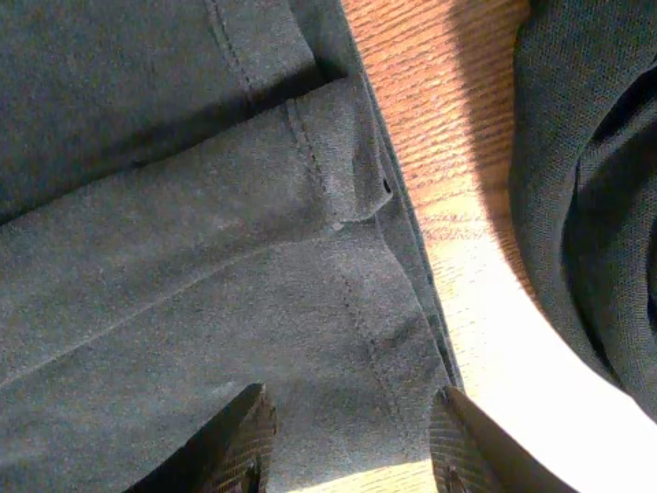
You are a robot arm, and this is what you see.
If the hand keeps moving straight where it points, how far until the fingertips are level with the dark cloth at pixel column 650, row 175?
5.0 centimeters in the pointing direction.
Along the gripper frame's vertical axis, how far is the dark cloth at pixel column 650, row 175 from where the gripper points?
It's 3.7 centimeters up.
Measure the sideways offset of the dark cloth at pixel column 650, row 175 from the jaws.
Estimate: 8.5 centimeters right.
